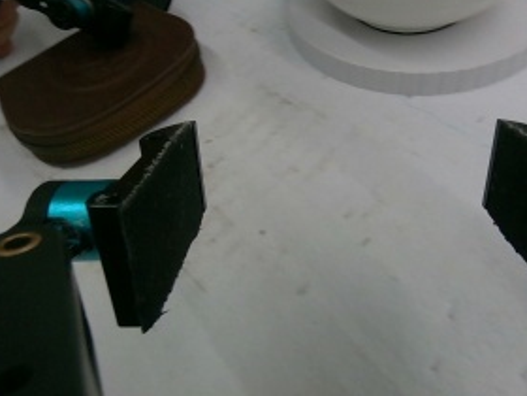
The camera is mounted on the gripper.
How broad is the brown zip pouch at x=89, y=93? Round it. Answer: 10 cm
